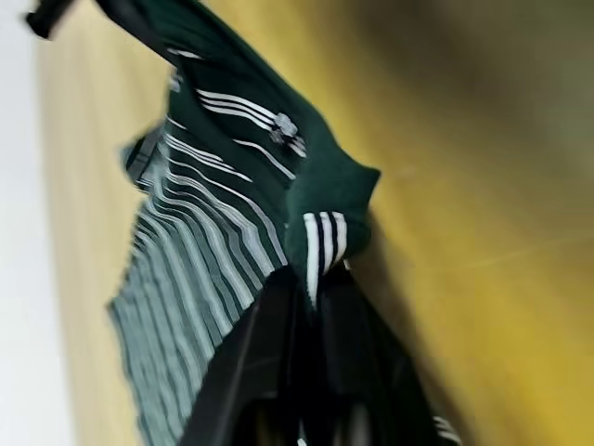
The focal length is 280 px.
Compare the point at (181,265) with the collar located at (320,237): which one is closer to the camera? The collar located at (320,237).
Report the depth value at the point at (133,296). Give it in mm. 313 mm.
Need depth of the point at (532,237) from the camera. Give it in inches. 3.9 in.
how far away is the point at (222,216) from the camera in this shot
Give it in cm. 19.3 cm.
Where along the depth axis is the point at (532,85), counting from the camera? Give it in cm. 10.0 cm.
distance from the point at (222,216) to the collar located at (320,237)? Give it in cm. 13.2 cm.
